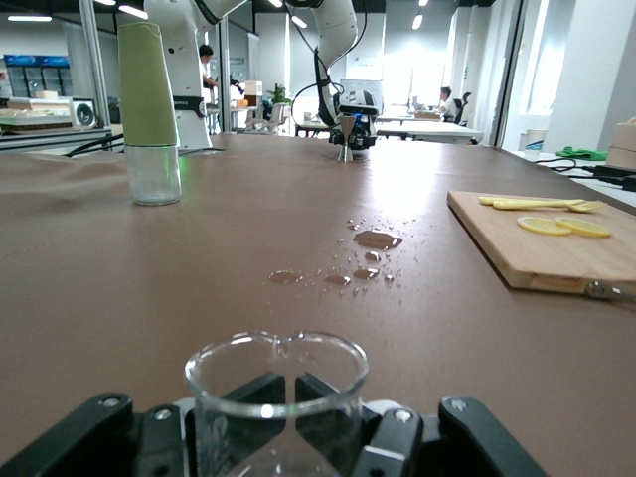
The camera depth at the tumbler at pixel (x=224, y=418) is 96mm.
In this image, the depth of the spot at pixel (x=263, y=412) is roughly 97mm.
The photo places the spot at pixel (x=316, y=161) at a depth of 1027mm.
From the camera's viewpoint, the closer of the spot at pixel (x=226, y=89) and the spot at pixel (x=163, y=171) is the spot at pixel (x=163, y=171).
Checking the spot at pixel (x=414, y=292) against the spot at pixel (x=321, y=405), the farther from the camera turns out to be the spot at pixel (x=414, y=292).
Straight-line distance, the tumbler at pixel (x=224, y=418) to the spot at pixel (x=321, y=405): 26mm.
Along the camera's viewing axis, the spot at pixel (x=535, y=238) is 410mm out.
